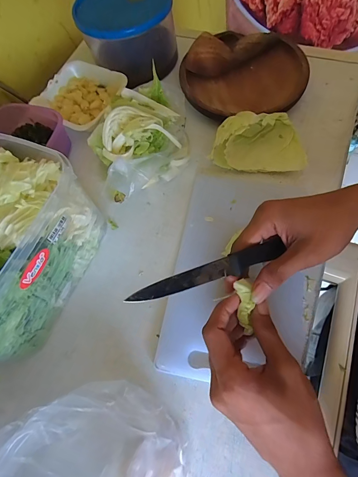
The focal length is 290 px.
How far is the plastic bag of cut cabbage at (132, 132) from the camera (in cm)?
38.9
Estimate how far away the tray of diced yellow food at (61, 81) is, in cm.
46.5
